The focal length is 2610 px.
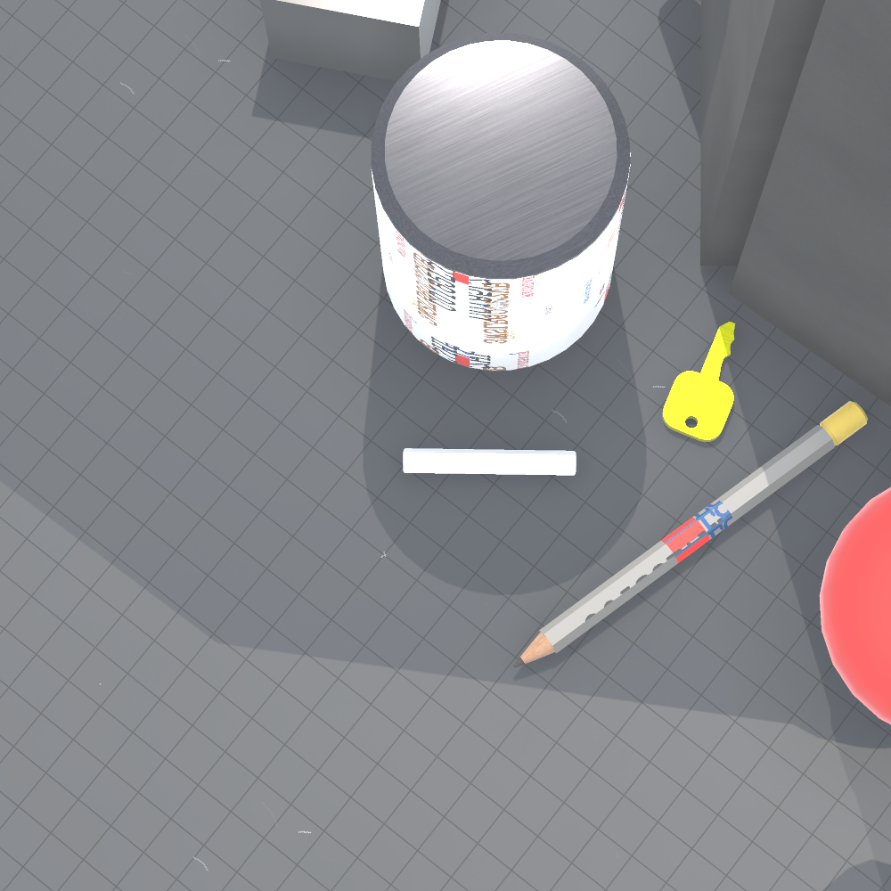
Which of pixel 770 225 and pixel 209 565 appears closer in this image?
pixel 770 225

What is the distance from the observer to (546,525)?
32.51 inches

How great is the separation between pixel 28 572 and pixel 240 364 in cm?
9.5

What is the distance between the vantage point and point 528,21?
86.5 cm

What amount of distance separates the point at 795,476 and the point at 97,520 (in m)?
0.22

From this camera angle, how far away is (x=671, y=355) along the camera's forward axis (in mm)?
838

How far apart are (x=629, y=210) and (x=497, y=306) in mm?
105

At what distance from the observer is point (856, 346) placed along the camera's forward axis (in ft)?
2.64

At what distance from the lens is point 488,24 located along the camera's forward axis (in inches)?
34.04

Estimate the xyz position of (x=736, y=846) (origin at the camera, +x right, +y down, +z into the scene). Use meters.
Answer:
(0.090, 0.123, 0.802)

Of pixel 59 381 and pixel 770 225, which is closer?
pixel 770 225

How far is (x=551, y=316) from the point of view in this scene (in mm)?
784

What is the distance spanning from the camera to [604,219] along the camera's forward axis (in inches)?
28.98

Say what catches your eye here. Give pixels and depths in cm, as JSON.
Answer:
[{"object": "can", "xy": [499, 199], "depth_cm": 73.5}]

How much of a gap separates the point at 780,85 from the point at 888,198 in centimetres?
4.1

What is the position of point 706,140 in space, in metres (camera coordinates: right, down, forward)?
(0.083, -0.097, 0.829)

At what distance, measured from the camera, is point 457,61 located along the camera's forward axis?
74.5 centimetres

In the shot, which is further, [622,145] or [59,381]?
[59,381]
